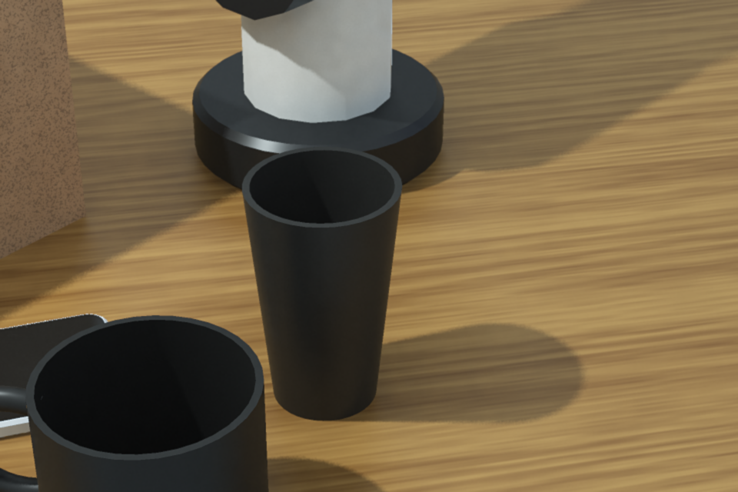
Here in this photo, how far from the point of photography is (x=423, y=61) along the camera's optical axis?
973mm

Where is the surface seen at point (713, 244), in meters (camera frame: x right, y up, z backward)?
(0.175, 0.001, -0.794)

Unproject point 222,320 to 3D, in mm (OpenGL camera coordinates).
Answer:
(-69, -35, -736)

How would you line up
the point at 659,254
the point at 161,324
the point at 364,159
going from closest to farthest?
the point at 161,324 < the point at 364,159 < the point at 659,254

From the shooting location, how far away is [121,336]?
0.607 meters

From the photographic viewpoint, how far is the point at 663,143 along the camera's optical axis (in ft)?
2.901

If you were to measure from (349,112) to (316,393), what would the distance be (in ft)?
0.703

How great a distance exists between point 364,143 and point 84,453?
12.43 inches

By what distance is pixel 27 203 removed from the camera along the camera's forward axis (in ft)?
2.562

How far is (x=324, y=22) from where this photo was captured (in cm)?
80.0

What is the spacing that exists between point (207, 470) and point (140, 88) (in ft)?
1.426

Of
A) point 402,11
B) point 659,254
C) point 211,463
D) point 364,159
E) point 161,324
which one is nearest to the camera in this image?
point 211,463

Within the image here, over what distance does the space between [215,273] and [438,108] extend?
16.4 cm

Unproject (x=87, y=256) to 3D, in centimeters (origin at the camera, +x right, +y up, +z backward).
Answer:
(-14.1, -0.5, -78.3)

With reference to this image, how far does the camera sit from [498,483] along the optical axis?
64.0cm

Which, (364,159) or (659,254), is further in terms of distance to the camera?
(659,254)

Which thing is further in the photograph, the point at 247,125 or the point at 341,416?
the point at 247,125

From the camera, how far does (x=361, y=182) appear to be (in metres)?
0.663

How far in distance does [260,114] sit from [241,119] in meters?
0.012

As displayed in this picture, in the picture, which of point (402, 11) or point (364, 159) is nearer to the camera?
point (364, 159)

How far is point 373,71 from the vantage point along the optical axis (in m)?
0.828

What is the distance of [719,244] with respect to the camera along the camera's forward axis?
2.605 feet

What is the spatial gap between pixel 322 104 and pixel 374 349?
201 mm
